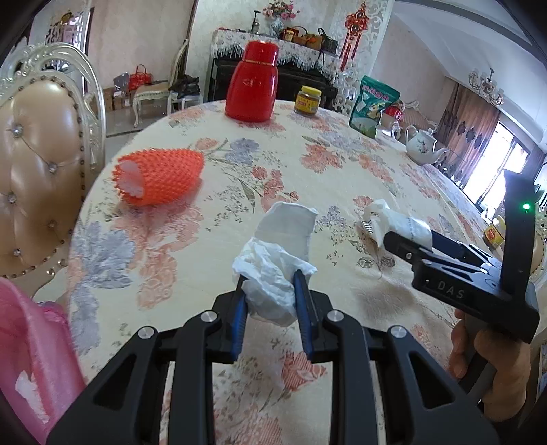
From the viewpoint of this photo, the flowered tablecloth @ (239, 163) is 36.1 cm away.
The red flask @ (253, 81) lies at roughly 45.0 cm from the camera.
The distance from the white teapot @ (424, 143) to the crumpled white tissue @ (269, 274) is 91.4 cm.
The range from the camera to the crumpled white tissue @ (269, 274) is 11.0 cm.
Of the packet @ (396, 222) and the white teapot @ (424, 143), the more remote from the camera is the white teapot.
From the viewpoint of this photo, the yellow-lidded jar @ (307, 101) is 66.2 cm away.
